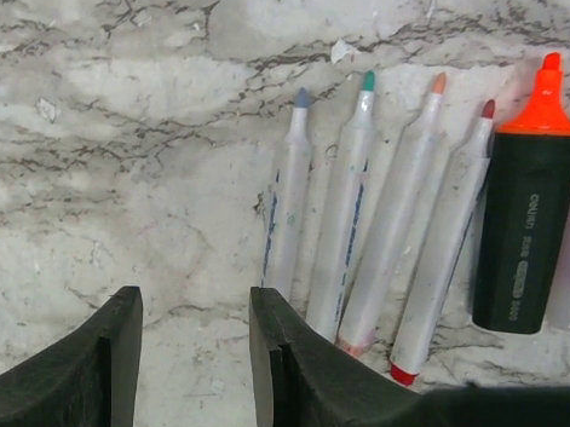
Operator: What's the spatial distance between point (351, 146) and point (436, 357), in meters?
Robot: 0.093
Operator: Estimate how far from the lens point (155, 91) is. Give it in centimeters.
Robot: 21.0
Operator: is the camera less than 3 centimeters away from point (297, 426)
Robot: no
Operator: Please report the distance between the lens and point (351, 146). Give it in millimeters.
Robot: 197
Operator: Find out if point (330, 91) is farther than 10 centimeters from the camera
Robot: yes
